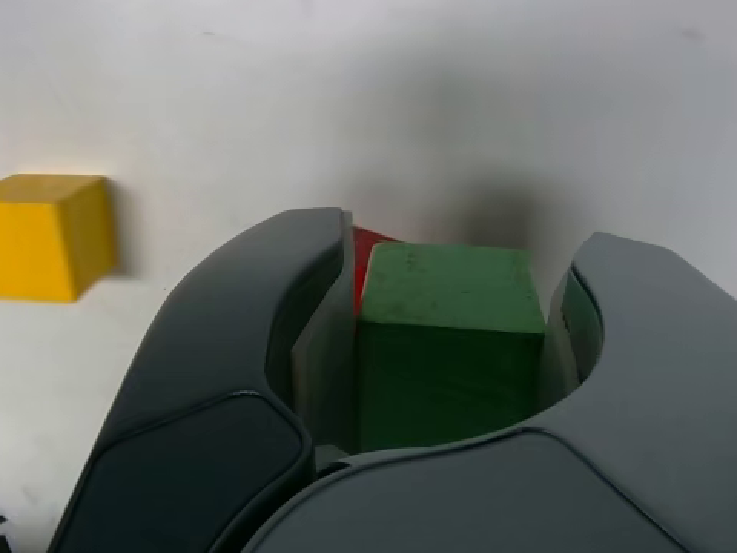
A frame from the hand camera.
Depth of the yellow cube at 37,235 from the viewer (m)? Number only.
0.218
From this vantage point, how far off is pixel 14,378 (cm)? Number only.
29.0
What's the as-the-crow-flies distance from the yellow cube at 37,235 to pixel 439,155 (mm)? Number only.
157
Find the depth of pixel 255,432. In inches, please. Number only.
2.8
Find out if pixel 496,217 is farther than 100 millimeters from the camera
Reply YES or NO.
YES
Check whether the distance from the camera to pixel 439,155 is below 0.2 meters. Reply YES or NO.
NO
